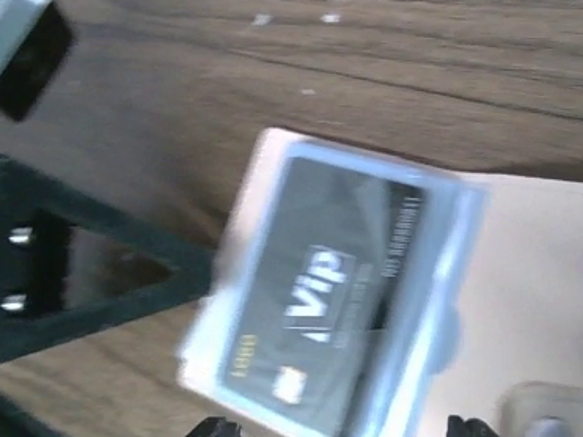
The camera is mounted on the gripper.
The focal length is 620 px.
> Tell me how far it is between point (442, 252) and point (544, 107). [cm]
About 5.7 centimetres
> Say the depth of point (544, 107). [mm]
About 192 millimetres
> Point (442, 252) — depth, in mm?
About 192 millimetres
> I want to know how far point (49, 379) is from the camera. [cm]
About 28.3 centimetres
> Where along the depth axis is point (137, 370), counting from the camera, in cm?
About 25.8 centimetres
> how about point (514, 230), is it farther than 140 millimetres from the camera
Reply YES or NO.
YES
